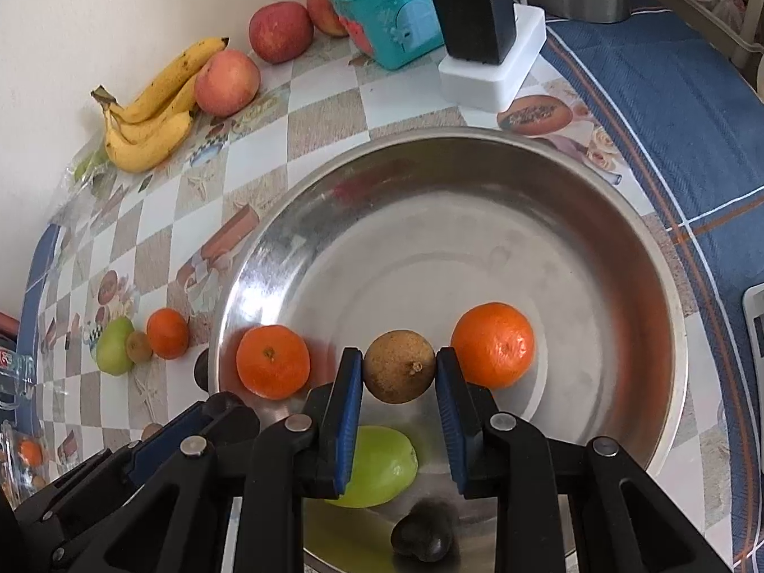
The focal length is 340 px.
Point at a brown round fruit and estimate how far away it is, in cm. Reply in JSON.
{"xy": [397, 363], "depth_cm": 11.6}
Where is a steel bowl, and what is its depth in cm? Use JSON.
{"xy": [417, 227], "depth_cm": 19.4}
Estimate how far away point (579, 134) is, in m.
0.185
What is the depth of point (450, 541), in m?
0.118
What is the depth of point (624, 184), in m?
0.165
